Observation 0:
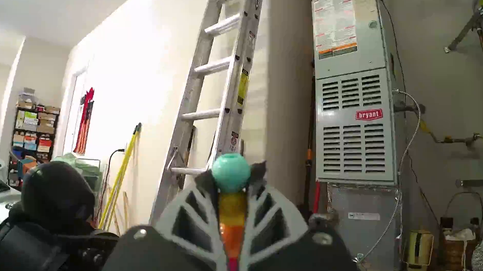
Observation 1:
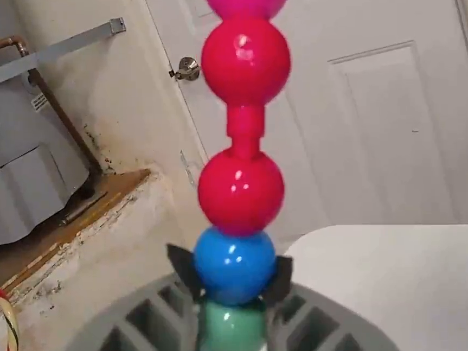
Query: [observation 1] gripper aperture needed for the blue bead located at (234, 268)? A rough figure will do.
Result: The blue bead located at (234, 268): about 19 mm.
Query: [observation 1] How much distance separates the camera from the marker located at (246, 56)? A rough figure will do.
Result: 114 mm, roughly.
